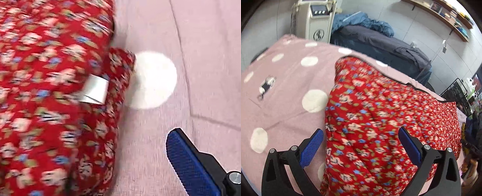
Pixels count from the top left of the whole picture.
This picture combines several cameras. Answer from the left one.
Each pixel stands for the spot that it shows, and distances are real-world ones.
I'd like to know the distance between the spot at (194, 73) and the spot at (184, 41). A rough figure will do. Approximately 4 centimeters.
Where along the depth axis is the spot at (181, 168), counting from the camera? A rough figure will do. I'd say 10 centimeters.
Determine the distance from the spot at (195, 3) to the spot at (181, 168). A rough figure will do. Somewhere around 25 centimeters.
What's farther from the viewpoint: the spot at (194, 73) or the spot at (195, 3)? The spot at (195, 3) is farther.
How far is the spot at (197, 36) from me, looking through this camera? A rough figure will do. Somewhere near 25 centimeters.
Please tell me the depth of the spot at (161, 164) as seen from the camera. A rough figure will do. 20 centimeters from the camera.
